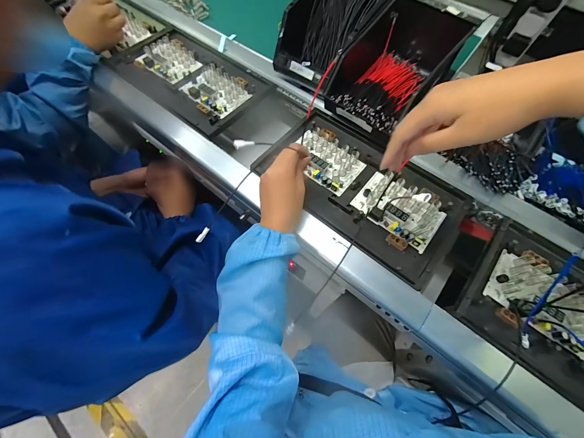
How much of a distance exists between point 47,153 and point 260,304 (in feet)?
1.942

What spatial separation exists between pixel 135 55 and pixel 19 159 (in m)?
0.464

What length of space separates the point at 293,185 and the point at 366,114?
0.669ft

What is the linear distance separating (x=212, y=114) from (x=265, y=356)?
0.453 m

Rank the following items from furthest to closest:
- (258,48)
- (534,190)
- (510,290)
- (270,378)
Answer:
(258,48) → (534,190) → (510,290) → (270,378)

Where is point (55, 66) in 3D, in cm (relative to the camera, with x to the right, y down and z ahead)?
(-47.9, -31.0, 51.9)

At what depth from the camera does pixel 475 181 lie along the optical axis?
44.8 cm

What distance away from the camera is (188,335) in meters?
0.392

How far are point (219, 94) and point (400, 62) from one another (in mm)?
384

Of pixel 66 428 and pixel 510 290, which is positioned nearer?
pixel 510 290

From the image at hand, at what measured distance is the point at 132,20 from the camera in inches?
26.13

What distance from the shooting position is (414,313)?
0.362 meters

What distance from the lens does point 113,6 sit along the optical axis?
0.547 m

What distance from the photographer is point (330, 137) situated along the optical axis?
19.31 inches

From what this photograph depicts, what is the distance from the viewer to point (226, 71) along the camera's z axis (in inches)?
22.52

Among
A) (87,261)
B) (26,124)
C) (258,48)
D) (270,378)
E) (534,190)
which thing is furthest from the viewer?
(258,48)

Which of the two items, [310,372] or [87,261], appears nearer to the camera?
[87,261]

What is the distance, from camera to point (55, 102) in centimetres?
54.0

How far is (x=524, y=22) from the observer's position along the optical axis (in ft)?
1.905

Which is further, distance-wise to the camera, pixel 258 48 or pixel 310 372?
pixel 258 48

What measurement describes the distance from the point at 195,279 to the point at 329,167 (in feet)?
1.047

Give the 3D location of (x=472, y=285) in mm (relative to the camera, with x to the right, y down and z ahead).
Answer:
(260, 96, 370)

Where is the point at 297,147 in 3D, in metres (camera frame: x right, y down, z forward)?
(0.007, -0.099, 0.353)
